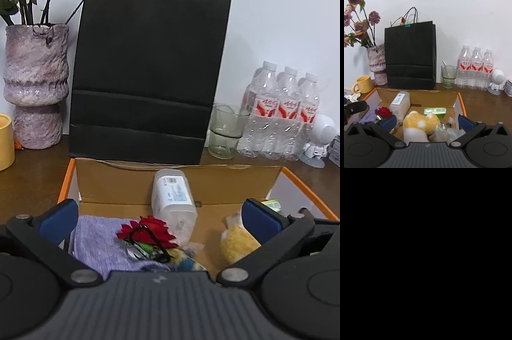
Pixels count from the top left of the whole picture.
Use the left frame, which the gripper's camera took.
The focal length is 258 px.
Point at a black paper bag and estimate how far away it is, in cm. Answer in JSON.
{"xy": [148, 72], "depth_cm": 42.8}
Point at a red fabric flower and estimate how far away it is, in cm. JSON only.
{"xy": [144, 234], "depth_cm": 23.7}
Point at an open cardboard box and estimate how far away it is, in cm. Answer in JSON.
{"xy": [116, 184], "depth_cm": 34.5}
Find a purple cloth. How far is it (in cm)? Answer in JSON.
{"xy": [102, 239], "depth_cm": 26.5}
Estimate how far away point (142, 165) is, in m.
0.343
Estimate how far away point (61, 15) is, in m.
0.464
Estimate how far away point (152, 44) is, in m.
0.411
